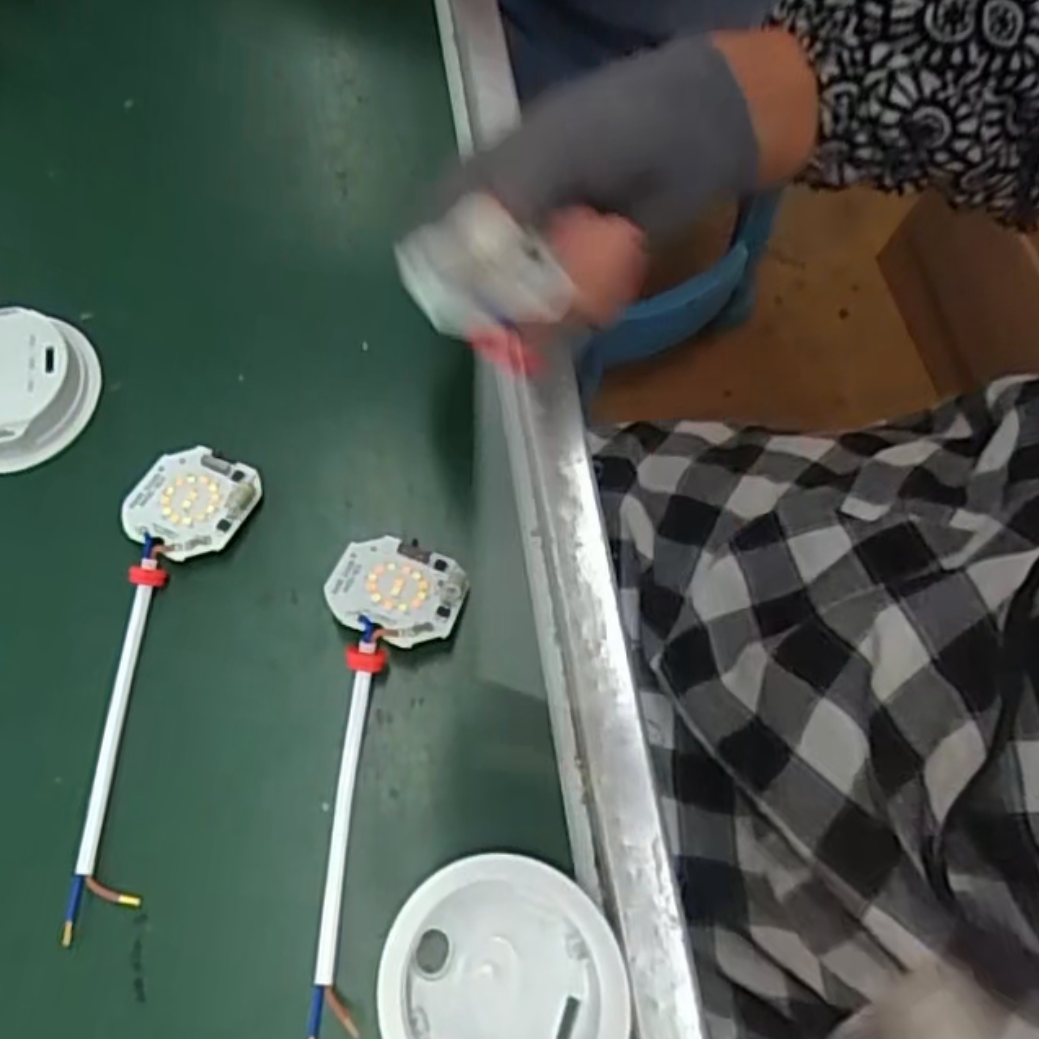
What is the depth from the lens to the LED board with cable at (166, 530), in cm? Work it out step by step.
Edge pixels: (207, 447), (62, 943)
Physical size across the view ~ 18.9 cm
Size in pixels = sqrt((207 - 62)**2 + (943 - 447)**2) = 517 px
Focal length ~ 920 px
Distance = focal length * physical size / size in pixels = 920 * 18.9 / 517 = 33.6 cm
